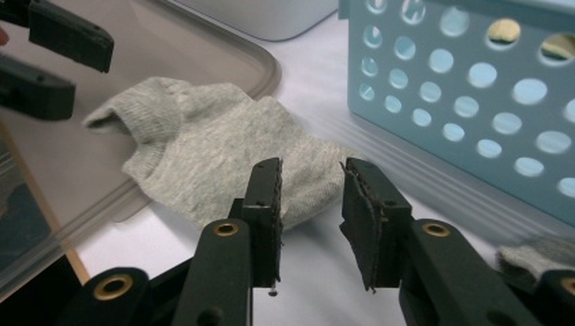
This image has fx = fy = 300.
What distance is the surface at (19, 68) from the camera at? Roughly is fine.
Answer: 12 centimeters
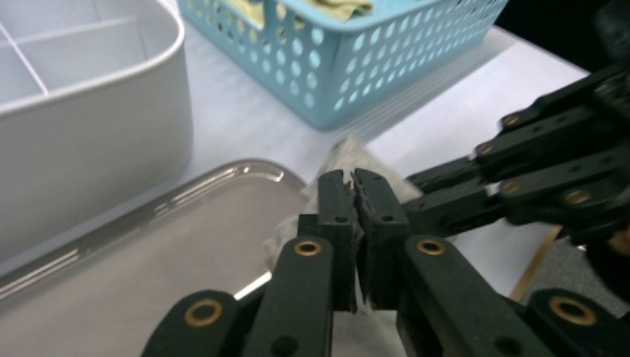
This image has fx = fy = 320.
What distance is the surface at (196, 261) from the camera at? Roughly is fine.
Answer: 16 centimeters
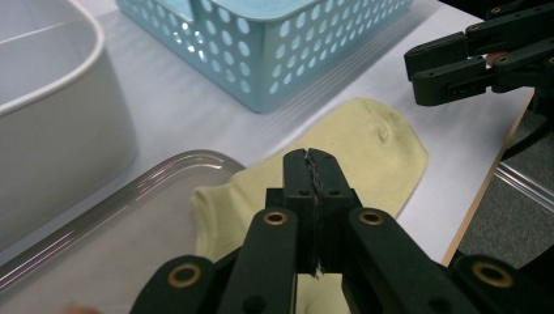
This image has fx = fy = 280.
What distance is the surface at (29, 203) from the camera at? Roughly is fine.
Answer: 13 centimeters
